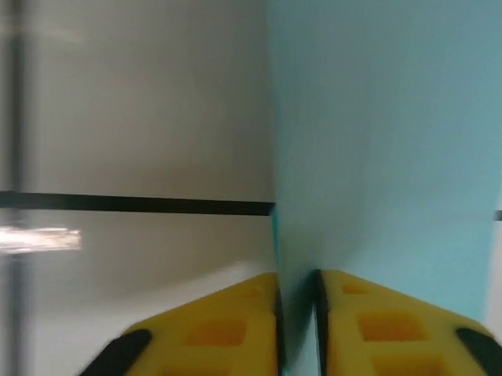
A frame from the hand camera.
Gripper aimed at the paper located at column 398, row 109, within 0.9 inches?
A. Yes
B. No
B.
